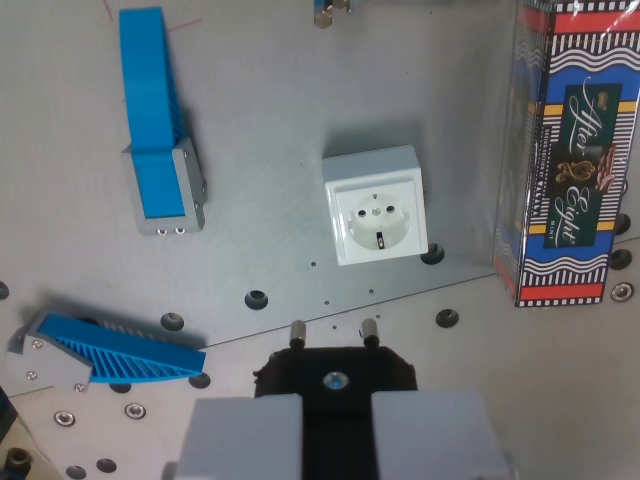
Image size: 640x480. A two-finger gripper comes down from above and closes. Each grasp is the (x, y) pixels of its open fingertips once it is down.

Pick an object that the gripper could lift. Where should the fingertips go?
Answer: [[313, 211], [433, 191]]

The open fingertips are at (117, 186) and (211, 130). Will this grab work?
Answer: Yes

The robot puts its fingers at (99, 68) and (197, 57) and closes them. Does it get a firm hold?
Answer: No

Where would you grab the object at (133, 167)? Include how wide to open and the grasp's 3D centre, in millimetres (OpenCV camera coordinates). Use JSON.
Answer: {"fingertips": [[113, 135], [207, 127]], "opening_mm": 62, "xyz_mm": [-105, -76, 397]}

